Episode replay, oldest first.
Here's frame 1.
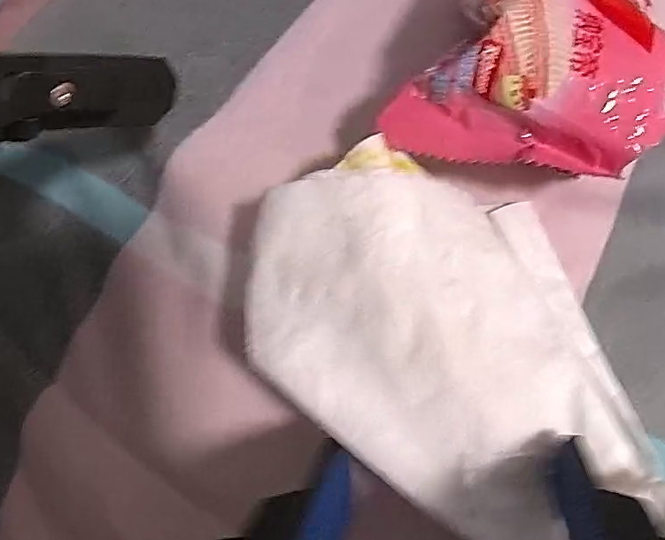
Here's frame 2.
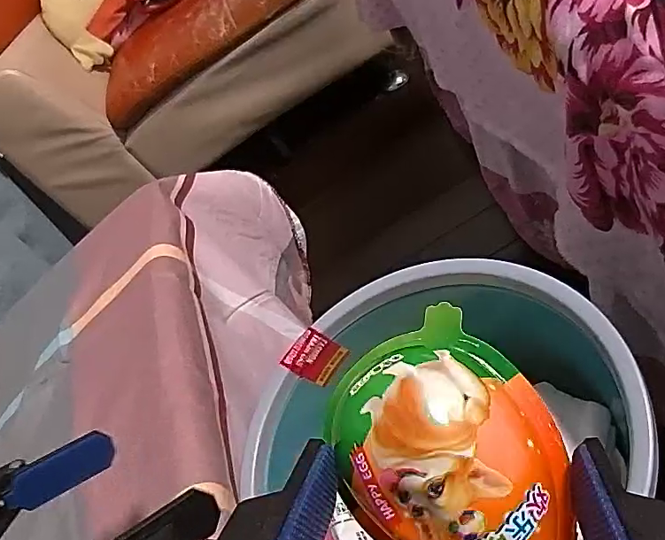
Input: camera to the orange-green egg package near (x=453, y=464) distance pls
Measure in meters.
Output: approximately 0.101 m
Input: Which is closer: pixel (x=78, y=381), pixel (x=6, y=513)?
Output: pixel (x=6, y=513)
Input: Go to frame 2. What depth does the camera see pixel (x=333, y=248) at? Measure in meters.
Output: approximately 1.119 m
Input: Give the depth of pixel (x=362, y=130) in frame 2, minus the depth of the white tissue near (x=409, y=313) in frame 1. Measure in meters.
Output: 1.174 m
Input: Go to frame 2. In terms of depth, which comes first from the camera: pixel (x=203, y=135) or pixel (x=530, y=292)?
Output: pixel (x=530, y=292)
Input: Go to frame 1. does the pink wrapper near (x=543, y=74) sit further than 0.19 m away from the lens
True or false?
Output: false
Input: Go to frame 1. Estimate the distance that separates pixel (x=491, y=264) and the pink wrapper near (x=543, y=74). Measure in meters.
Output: approximately 0.050 m
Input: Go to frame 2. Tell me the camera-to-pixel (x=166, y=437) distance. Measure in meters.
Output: approximately 0.294 m
